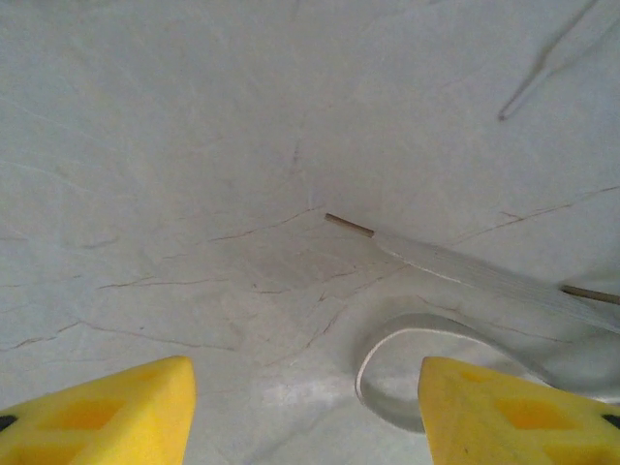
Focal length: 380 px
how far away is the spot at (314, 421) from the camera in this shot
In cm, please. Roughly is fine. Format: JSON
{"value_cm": 15}

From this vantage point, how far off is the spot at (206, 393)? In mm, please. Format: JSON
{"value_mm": 145}

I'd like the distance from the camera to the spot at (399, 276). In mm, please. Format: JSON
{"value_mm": 138}

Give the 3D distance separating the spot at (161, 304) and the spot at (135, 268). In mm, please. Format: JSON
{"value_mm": 16}

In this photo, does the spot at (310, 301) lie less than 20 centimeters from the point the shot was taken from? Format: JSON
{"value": true}

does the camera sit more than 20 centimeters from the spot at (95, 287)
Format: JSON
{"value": false}

